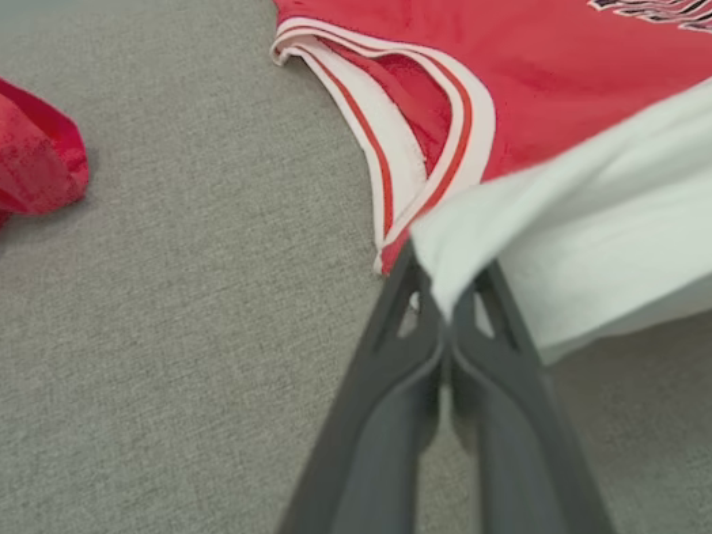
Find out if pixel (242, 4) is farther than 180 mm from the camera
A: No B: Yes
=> B: Yes
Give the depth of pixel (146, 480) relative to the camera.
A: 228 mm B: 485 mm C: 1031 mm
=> A: 228 mm
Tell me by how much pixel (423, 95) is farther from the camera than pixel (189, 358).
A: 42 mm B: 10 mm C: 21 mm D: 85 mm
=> A: 42 mm
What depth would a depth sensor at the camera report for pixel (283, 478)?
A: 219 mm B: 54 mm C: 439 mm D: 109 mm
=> A: 219 mm
